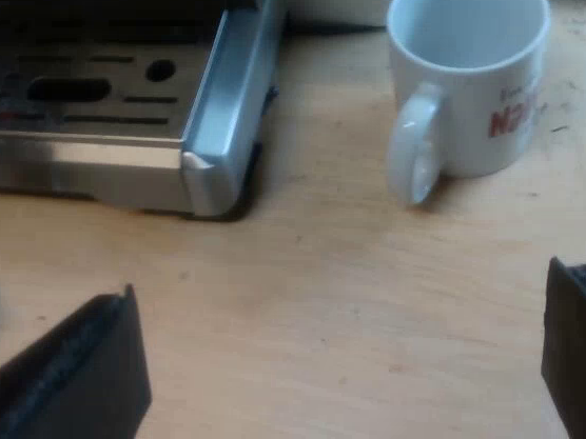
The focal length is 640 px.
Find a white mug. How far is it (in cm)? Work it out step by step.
Location: (469, 71)
Edges: (395, 82), (538, 82)
Size in the image = 538 - 395 = 143 px
Real size ~ 7.3 cm
Depth = focal length * real size / size in the image = 640 * 7.3 / 143 = 32.7 cm
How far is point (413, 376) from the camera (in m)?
0.33
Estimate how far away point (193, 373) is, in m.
0.35
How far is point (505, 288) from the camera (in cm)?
34.8
